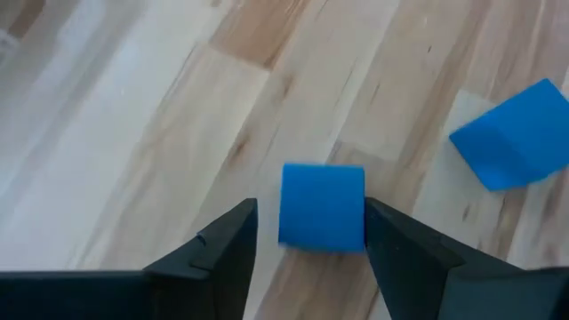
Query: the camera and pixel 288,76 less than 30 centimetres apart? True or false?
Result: True.
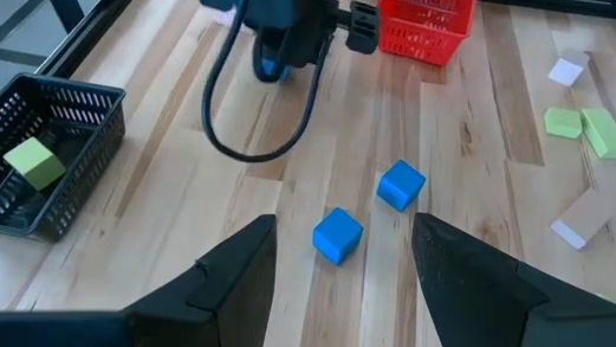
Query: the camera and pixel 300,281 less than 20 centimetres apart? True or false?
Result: False.
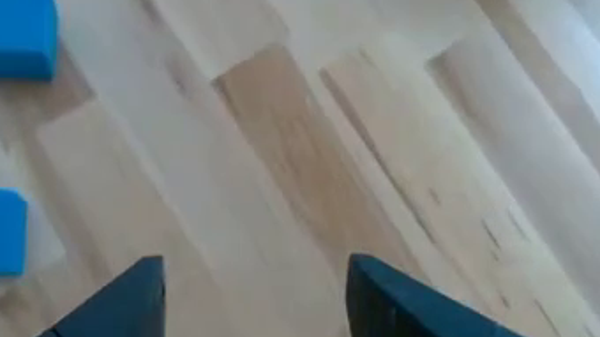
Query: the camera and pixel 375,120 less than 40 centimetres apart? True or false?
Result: True.
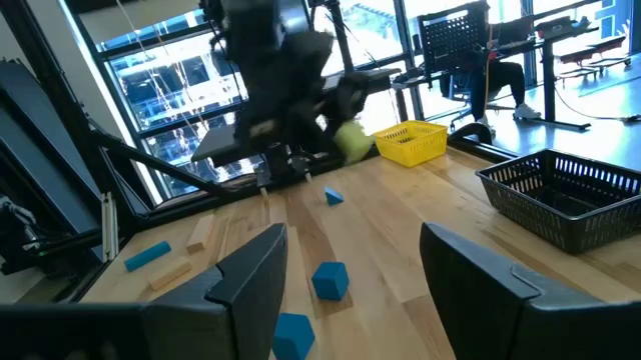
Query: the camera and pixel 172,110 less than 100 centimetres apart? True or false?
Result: False.
